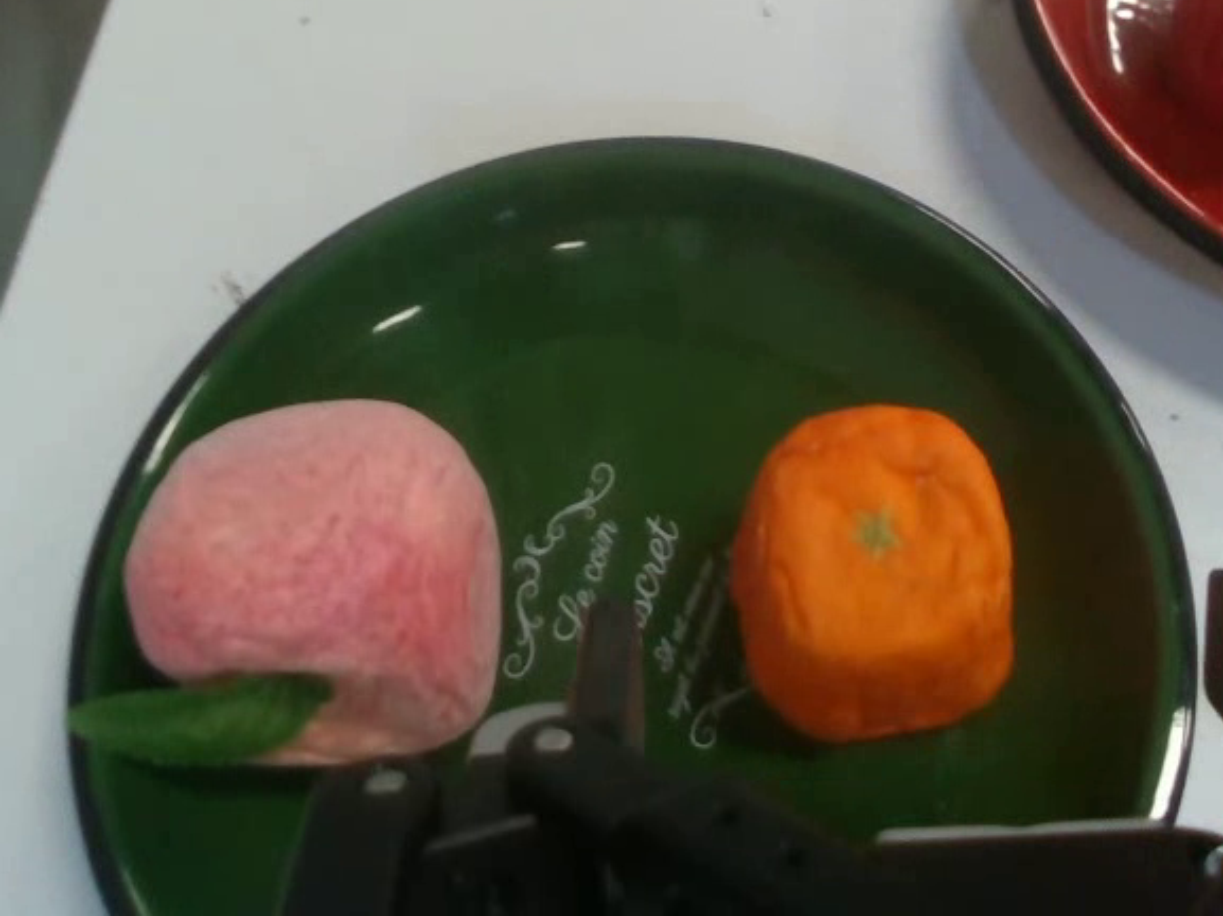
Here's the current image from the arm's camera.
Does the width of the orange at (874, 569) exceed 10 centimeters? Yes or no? No.
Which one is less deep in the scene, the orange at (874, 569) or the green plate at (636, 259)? Going with the orange.
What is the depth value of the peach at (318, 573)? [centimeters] The depth is 23.2 centimeters.
